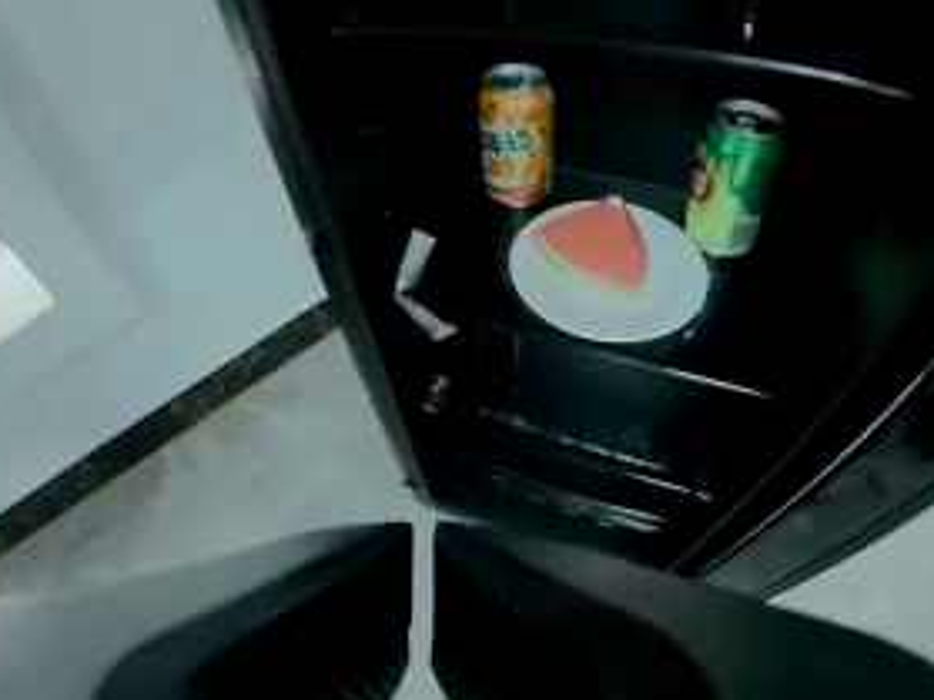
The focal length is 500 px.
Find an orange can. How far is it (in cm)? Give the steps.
Position in the image: (517, 108)
Endpoints: (517, 65), (517, 205)
Size in pixels = 205 - 65 = 140 px
Actual size ~ 11.9 cm
Depth = focal length * actual size / size in pixels = 500 * 11.9 / 140 = 42.5 cm
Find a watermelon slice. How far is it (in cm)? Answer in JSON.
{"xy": [597, 239], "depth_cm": 36.2}
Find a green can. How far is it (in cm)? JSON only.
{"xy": [741, 152], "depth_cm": 32.8}
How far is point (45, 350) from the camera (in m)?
0.613
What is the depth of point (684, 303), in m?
0.336
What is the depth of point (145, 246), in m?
0.650
